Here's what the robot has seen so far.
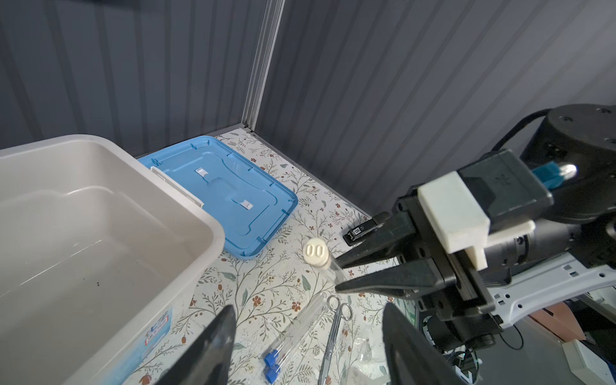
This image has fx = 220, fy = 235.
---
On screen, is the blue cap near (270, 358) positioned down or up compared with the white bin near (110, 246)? Down
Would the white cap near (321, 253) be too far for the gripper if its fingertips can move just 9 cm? Nope
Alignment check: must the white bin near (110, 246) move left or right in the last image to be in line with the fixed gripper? Right
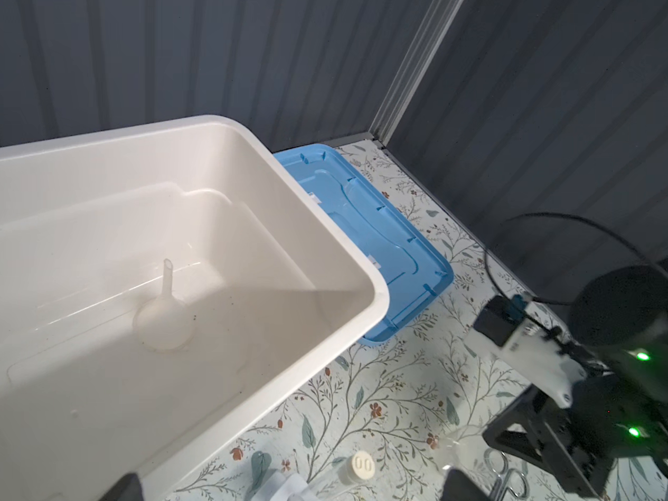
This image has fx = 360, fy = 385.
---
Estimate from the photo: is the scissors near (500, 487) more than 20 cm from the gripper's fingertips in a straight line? Yep
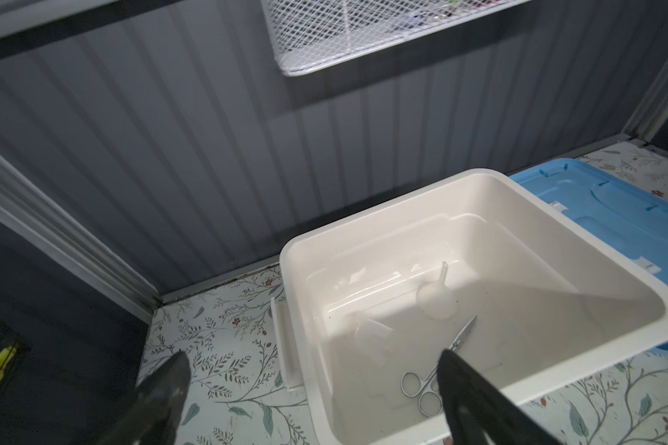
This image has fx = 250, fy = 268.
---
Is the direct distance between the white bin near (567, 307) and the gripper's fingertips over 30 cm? Yep
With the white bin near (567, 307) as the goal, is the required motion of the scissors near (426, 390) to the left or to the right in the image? Right
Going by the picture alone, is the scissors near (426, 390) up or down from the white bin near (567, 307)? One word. Down
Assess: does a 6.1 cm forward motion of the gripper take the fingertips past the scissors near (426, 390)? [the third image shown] Nope
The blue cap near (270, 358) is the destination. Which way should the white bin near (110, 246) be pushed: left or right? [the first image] Right
